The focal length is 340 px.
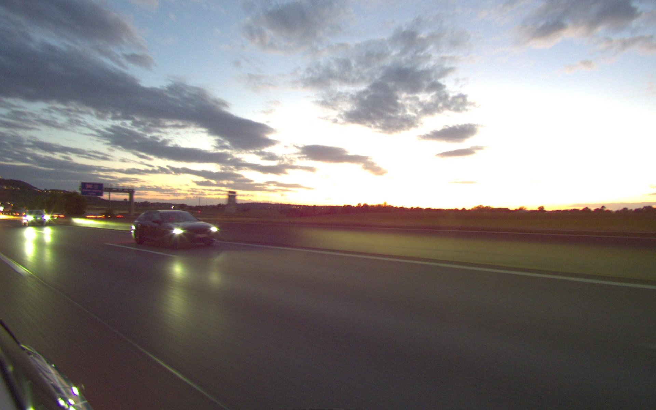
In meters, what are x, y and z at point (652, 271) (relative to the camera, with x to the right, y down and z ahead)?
(6.44, 1.28, 6.67)

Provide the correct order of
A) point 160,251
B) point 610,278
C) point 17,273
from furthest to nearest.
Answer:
point 160,251, point 17,273, point 610,278

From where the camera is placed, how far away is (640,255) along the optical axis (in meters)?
6.87

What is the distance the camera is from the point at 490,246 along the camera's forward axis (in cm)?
874

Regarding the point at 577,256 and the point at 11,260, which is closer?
the point at 577,256

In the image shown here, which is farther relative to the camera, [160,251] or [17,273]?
[160,251]

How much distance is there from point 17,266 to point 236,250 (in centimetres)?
603

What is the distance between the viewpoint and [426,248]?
9877 mm

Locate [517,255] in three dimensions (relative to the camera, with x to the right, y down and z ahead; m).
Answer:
(4.77, 1.22, 8.34)

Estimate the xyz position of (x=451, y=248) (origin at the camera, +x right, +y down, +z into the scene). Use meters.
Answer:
(3.55, 1.20, 9.38)

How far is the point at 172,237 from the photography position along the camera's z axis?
48.6ft

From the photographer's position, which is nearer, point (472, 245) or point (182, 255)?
point (472, 245)

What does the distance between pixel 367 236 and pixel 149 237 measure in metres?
9.28

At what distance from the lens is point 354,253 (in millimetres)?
11150

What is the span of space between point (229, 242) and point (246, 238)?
1089 mm

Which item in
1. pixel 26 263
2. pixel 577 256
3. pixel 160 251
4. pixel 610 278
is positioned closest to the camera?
pixel 610 278

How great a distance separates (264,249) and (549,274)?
8748mm

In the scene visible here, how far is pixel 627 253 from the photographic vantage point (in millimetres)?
7008

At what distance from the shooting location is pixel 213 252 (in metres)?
11.9

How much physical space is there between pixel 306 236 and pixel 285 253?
6.33 feet

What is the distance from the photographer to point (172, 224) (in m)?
14.9

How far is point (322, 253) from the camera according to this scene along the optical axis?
11.3 metres

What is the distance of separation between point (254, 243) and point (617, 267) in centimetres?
1199
